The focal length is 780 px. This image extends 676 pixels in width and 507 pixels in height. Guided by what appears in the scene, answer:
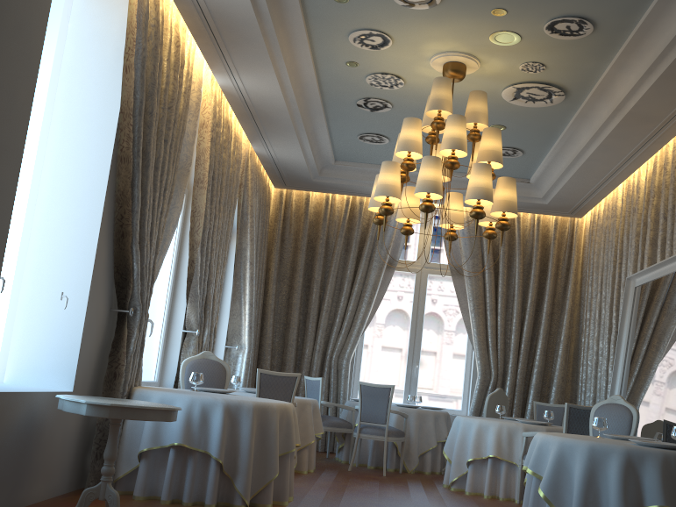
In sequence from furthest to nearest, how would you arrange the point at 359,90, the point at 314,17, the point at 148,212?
1. the point at 359,90
2. the point at 314,17
3. the point at 148,212

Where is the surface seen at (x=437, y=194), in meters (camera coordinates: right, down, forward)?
(0.88, -0.52, 6.82)

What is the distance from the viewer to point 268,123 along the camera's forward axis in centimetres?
948

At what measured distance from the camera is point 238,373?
11125 mm

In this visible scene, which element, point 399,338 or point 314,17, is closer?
point 314,17

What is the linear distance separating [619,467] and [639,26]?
11.9 ft

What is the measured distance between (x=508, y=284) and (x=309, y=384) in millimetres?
3747

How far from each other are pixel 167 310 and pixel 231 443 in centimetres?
291

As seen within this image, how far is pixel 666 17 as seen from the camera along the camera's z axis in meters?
6.28

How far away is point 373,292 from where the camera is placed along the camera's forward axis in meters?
12.2

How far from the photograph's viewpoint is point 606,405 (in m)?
7.30

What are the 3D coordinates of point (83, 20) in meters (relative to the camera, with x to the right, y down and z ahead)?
(-2.07, -1.89, 6.40)

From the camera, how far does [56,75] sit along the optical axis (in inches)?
249

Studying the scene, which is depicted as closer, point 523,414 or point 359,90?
point 359,90

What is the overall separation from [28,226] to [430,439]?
619 centimetres

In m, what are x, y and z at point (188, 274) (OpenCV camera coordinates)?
(-1.67, 0.24, 8.70)

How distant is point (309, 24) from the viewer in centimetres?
733

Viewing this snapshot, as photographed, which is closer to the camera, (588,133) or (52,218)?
(52,218)

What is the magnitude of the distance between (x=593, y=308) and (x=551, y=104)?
4024 millimetres

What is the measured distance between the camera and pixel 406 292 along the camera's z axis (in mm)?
19151

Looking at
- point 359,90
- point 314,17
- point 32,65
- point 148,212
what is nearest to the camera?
point 32,65

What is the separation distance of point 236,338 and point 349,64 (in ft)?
15.4

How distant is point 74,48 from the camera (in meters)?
6.36
